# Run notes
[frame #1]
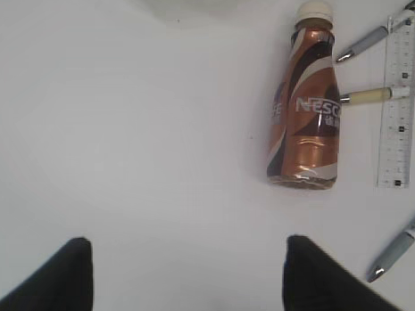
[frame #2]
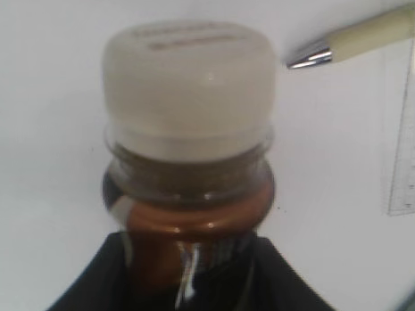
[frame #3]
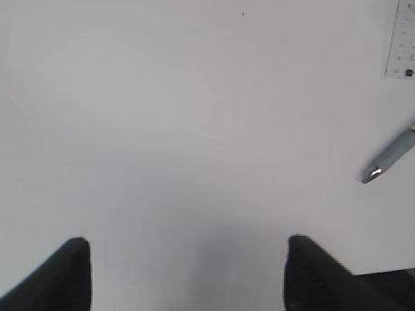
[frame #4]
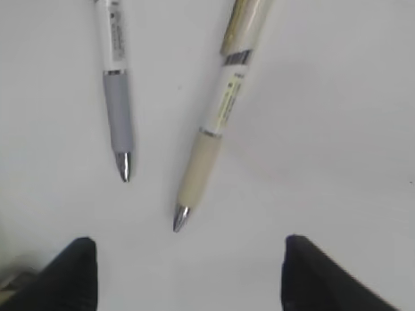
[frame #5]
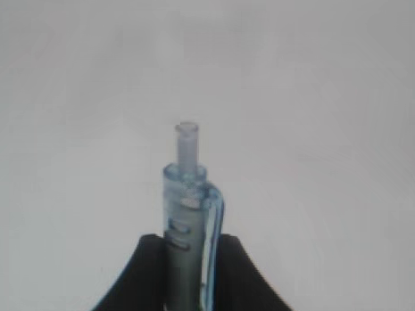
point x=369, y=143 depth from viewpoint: 0.34 meters.
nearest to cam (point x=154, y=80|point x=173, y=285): Point x=173, y=285.
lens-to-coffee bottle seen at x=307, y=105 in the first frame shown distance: 0.36 meters.
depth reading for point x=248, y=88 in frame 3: 0.35 meters.
